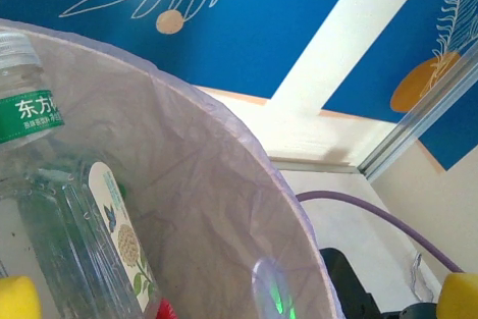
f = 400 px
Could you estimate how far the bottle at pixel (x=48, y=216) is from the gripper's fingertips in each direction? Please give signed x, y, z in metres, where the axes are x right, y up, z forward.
(-0.082, 0.004, 0.083)

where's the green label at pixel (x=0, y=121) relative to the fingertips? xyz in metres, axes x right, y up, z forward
(-0.104, 0.046, 0.084)

